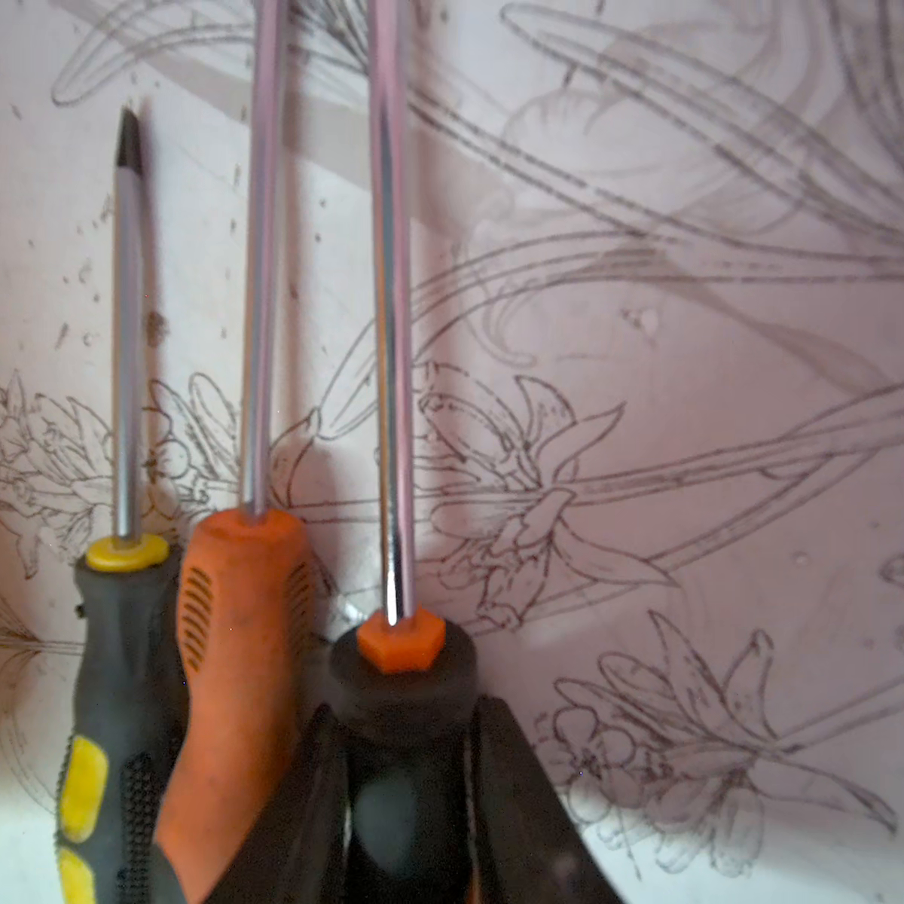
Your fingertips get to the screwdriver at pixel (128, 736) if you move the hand fifty-five millimetres to the left, four millimetres down and two millimetres forward.
